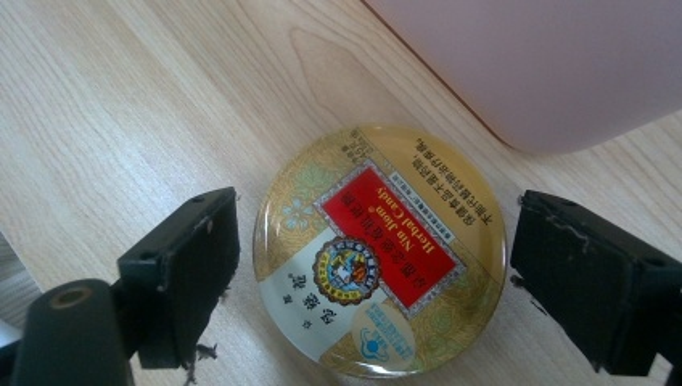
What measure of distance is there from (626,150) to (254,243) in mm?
132

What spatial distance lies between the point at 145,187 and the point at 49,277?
0.043 m

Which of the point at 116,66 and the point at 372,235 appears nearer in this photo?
the point at 372,235

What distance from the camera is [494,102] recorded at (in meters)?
0.109

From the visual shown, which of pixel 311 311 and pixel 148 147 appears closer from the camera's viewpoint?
pixel 311 311

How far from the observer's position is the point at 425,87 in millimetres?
130

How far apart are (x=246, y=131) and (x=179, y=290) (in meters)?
0.075

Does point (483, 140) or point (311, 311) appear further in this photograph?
point (483, 140)

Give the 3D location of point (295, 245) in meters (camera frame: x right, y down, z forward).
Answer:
(-0.013, 0.015, 0.097)

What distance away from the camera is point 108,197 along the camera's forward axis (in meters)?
0.123

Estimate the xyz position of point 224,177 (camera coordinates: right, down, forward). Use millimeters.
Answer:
(-41, -5, 124)

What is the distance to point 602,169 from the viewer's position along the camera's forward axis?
4.84 inches

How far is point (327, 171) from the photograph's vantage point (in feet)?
0.331

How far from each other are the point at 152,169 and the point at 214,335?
6.2 cm

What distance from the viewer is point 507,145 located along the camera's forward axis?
0.125m

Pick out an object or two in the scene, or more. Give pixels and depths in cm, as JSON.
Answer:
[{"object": "round candy tin", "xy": [382, 248], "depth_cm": 9.6}]

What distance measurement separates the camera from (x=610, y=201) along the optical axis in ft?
0.396

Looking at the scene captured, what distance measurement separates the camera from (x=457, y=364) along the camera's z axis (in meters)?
0.111
